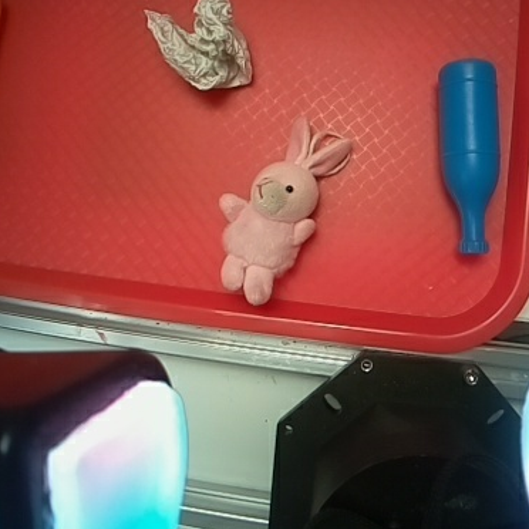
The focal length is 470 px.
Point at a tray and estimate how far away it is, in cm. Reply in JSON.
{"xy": [76, 263], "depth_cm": 29.1}
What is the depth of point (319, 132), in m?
0.285
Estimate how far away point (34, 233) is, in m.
0.293
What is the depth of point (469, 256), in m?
0.284
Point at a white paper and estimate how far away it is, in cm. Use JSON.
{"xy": [204, 39], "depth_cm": 26.1}
